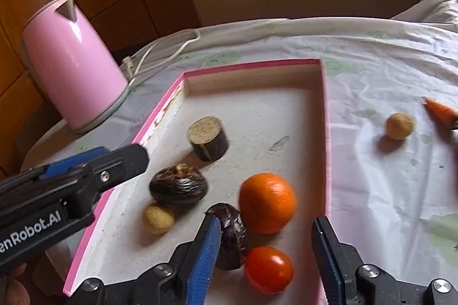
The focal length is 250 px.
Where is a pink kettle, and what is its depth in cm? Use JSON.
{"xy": [74, 66], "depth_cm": 30.8}
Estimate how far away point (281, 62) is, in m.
0.292
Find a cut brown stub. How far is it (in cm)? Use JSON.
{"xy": [208, 140], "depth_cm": 22.0}
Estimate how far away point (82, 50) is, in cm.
31.1
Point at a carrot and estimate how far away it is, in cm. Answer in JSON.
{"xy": [442, 112], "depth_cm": 21.0}
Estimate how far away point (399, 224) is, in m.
0.161
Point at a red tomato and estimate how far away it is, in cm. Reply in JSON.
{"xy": [269, 269], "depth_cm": 13.5}
